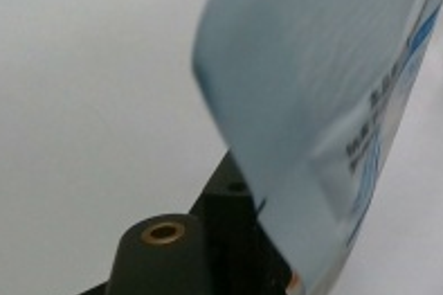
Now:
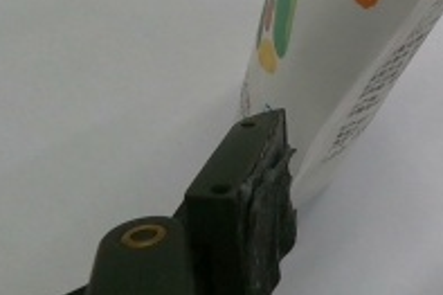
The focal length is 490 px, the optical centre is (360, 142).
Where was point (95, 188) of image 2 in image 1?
out of view
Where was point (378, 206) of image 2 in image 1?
out of view
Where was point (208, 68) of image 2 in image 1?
hidden
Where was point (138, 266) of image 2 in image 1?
on the gripper
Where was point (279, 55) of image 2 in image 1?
hidden
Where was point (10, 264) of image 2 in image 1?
out of view
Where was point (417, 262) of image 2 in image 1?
out of view
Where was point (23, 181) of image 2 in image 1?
out of view
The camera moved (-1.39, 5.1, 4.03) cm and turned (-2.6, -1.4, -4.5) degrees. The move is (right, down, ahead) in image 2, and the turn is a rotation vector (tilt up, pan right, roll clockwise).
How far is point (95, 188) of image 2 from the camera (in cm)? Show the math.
Same point in image 1: out of view, so can't triangulate
Estimated depth ~ 14.9 cm
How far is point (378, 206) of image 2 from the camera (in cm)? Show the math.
Same point in image 1: out of view, so can't triangulate
Estimated depth ~ 17.9 cm
